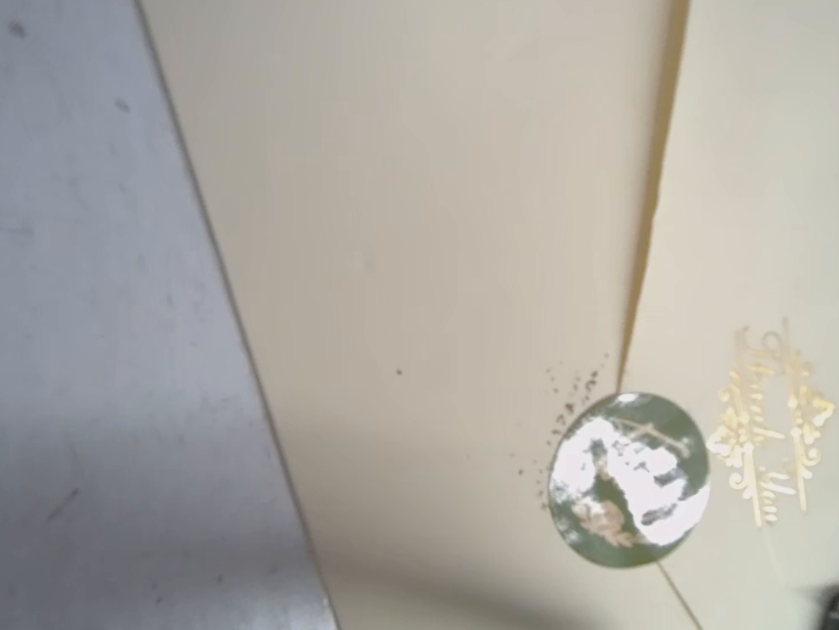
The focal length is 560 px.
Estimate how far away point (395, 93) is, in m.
0.087
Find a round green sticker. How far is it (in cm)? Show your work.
Pixel: (630, 457)
Edges: (628, 393), (628, 566)
Size in the image = 566 - 393 = 173 px
Actual size ≈ 3.0 cm
Depth = focal length · actual size / size in the image = 560 · 3.0 / 173 = 9.7 cm
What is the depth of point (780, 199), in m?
0.100
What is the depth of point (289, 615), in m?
0.094
